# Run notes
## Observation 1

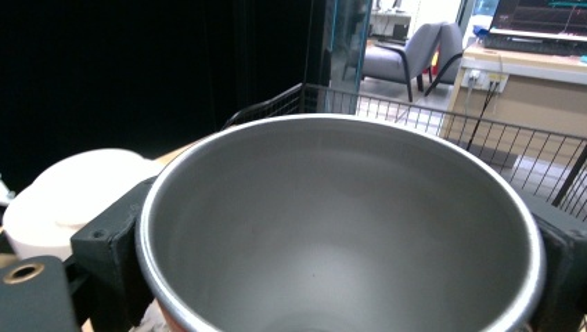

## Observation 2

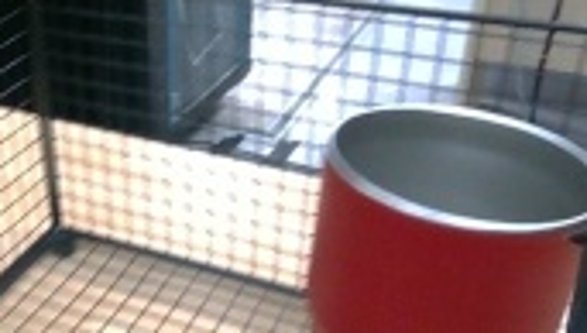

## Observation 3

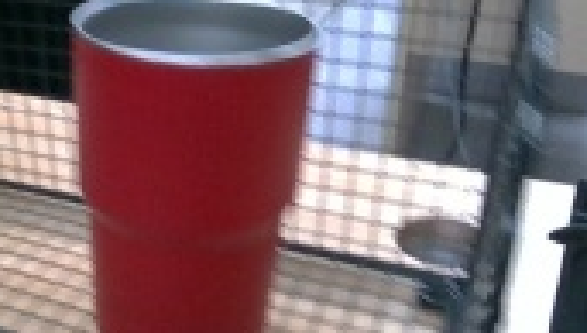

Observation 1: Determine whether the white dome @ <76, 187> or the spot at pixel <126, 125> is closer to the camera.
The white dome @ <76, 187>.
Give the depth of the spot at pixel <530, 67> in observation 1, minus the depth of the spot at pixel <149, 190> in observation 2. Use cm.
74.1 centimetres.
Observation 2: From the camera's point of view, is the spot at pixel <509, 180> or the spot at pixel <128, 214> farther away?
The spot at pixel <128, 214>.
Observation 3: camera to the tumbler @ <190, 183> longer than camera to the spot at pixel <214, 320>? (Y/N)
N.
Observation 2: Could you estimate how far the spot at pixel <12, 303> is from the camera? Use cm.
37.6 centimetres.
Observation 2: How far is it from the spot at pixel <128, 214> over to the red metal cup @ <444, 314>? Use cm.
27.9 centimetres.
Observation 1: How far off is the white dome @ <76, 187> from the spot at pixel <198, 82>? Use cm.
132.9 centimetres.
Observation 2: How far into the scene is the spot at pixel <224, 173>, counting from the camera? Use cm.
51.2 centimetres.
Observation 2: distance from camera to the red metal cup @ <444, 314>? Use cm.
22.6 centimetres.
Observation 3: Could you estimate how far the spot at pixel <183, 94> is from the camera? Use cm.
21.9 centimetres.
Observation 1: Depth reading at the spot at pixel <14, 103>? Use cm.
86.0 centimetres.
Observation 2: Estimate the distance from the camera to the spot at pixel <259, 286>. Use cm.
40.1 centimetres.
